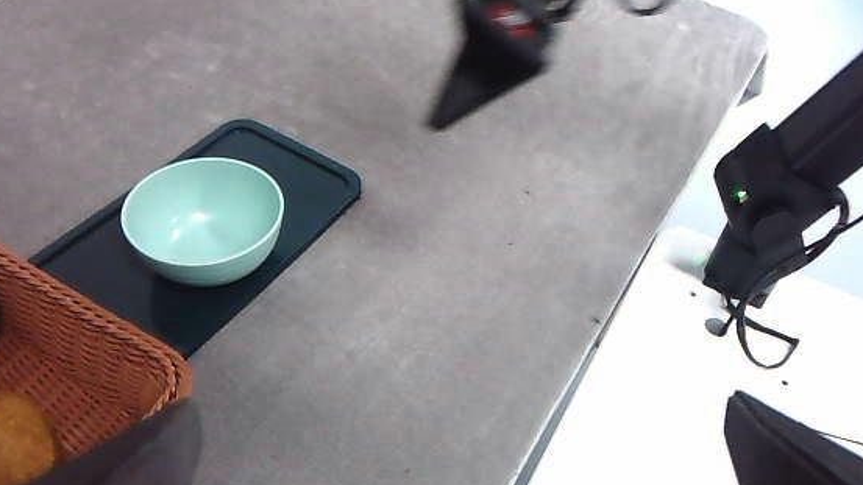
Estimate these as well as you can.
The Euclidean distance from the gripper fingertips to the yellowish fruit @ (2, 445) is 40.9 centimetres.
